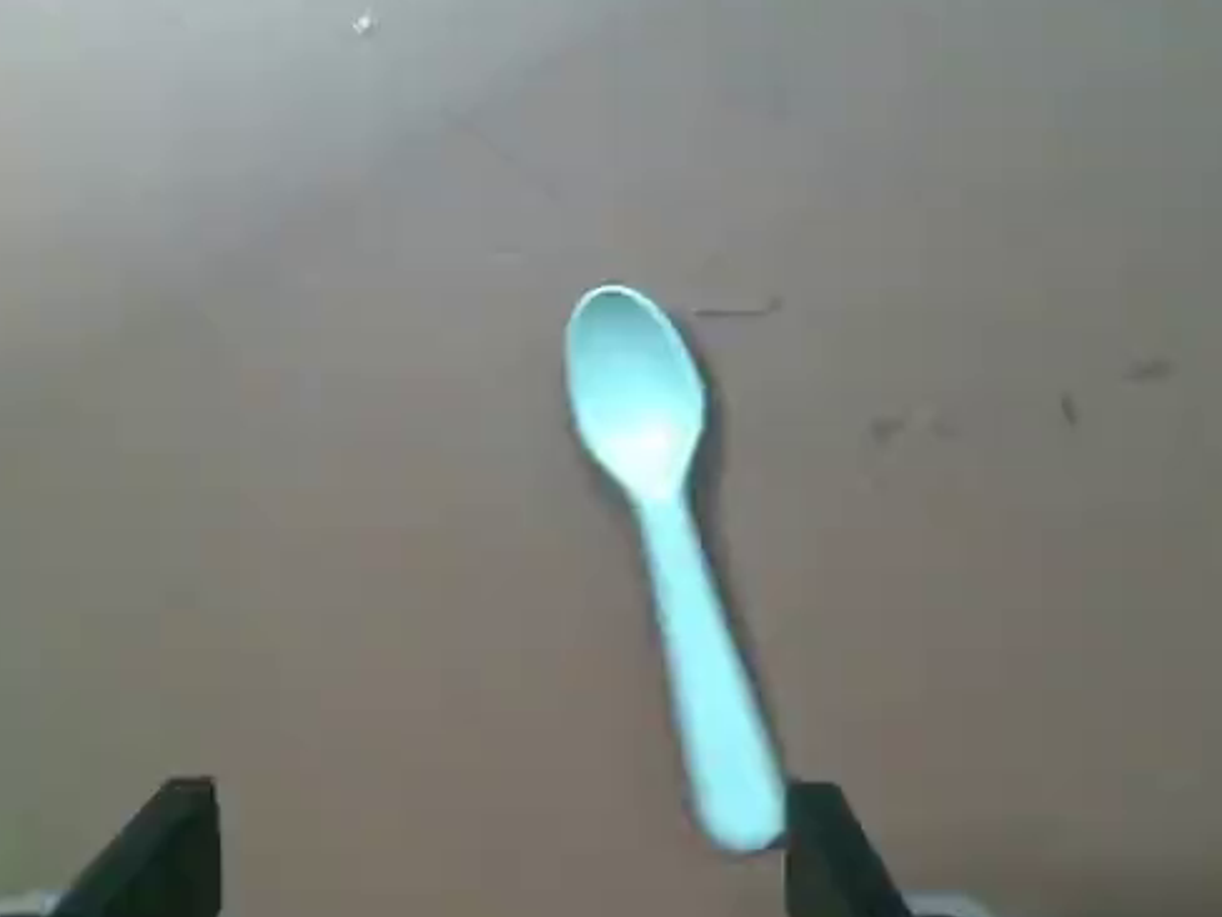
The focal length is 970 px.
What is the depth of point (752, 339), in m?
0.256
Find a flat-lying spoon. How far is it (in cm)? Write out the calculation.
Position in the image: (667, 552)
Opposite edges: (610, 287), (751, 851)
Apparent span = sqrt((751 - 610)^2 + (851 - 287)^2) = 581 px
Actual span: about 16.8 cm
Distance from the camera = focal length * actual span / apparent span = 970 * 16.8 / 581 = 28.0 cm
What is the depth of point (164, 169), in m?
0.296
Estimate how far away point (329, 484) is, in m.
0.302
